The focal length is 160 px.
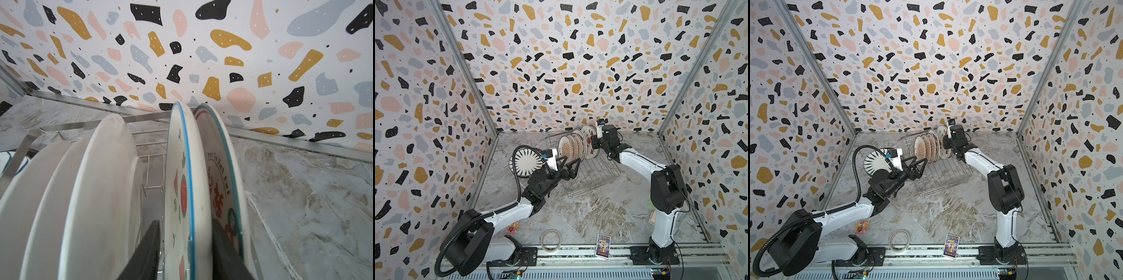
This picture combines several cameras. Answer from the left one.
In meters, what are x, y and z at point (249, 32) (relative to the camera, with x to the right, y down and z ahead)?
(0.093, -0.150, 0.233)

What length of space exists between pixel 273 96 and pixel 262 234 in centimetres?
22.5

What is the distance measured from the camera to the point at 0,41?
396 millimetres

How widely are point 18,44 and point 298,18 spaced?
601 mm

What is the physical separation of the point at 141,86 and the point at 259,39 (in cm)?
26.5

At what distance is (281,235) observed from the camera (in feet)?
0.80

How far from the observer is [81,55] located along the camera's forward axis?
0.36m

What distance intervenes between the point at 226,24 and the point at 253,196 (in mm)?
265

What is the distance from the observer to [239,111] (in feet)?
1.15

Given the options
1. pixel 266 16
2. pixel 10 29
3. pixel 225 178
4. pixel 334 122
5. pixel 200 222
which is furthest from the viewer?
pixel 10 29

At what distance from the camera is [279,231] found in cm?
24.5

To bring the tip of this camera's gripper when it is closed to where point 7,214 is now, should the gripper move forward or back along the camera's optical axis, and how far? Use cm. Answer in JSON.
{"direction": "forward", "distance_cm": 1.8}

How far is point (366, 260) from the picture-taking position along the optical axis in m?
0.22

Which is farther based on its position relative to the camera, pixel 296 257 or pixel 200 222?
pixel 296 257

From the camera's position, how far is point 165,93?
37.6 cm

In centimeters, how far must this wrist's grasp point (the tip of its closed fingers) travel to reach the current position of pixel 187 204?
2.7

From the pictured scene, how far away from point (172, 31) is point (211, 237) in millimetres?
289

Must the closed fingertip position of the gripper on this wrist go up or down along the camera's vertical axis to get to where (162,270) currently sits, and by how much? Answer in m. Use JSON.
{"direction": "down", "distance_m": 0.130}

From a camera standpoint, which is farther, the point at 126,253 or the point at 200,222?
the point at 126,253

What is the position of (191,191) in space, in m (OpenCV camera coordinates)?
(0.003, 0.024, 0.077)

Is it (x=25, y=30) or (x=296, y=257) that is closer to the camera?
(x=296, y=257)

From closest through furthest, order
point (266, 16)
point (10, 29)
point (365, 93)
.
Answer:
point (266, 16)
point (365, 93)
point (10, 29)

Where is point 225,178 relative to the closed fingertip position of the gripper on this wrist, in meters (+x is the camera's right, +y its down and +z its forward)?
(0.026, -0.028, 0.001)

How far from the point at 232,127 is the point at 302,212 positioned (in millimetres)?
200

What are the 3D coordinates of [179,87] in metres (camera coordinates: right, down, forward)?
(-0.017, -0.110, 0.349)

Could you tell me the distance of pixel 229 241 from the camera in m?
0.07

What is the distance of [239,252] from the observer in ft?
0.25
